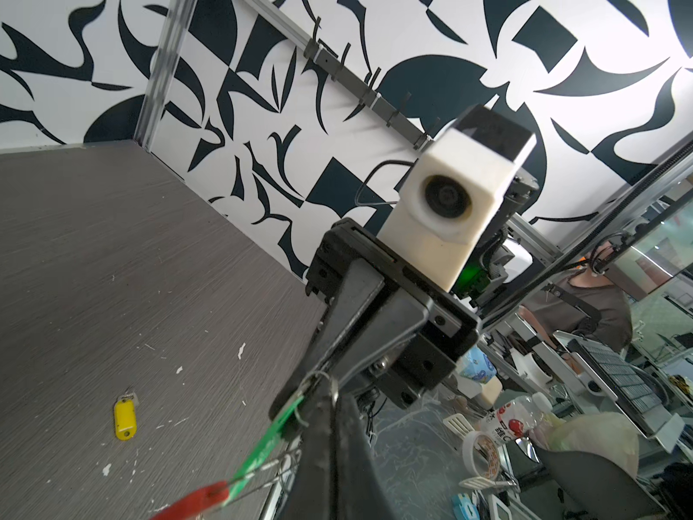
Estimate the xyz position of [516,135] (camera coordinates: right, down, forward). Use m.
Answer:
(0.066, -0.045, 0.115)

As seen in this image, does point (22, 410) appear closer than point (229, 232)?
Yes

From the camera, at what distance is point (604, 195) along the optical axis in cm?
63.0

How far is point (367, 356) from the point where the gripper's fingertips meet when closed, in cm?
3.8

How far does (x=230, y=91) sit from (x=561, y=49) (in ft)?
2.352

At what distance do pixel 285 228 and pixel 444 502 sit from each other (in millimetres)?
682

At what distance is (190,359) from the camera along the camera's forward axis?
472 millimetres

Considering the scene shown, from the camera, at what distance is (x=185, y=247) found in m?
0.621

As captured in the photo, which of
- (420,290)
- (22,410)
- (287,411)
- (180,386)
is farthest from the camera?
(180,386)

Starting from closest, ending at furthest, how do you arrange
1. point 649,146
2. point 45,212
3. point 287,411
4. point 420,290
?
1. point 287,411
2. point 420,290
3. point 45,212
4. point 649,146

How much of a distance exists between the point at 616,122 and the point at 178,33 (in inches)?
38.27

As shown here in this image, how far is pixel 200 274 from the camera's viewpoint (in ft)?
1.960

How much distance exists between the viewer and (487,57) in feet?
1.896

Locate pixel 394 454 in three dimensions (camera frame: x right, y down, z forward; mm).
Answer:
(95, 362, 599)

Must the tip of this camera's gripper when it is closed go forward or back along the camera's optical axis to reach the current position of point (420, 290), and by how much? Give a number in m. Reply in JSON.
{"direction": "forward", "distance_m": 0.061}

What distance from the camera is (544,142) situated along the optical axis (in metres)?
0.615

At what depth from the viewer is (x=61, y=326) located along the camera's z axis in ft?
1.277

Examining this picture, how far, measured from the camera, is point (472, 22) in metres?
0.561

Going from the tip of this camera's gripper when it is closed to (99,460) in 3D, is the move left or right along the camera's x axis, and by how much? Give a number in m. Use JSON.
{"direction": "left", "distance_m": 0.284}

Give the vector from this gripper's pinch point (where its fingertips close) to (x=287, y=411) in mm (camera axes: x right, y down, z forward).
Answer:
(-17, 6, 16)

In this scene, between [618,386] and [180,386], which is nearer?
[180,386]

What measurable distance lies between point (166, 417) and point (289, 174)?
559mm

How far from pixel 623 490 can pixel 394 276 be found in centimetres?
152.1

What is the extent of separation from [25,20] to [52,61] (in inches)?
2.83

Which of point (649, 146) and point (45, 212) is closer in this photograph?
point (45, 212)

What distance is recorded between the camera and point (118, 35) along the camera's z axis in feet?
1.897

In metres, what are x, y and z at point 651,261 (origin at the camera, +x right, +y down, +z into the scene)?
(0.573, 0.003, 0.577)
